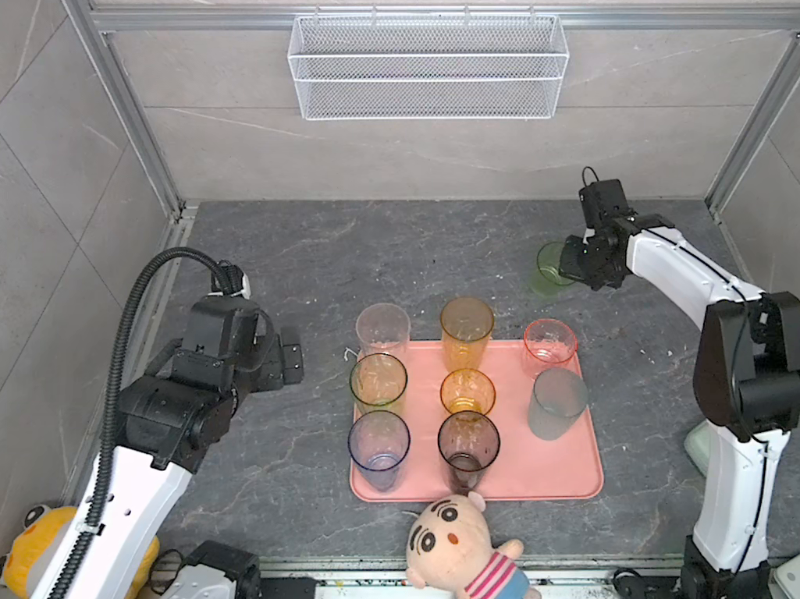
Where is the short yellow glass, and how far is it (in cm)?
(464, 388), 91.0 cm
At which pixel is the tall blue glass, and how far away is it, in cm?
(381, 451), 85.5 cm
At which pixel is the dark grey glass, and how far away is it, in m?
(467, 451), 0.870 m
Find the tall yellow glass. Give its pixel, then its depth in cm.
(465, 338), 85.4 cm
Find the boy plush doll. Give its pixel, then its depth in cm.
(451, 534), 72.5 cm
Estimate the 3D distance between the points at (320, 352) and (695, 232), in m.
0.81
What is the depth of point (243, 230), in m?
1.19
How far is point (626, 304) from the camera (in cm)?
106.9
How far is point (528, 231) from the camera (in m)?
1.19
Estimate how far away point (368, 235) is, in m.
1.19
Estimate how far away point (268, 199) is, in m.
1.27
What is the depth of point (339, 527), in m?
0.82
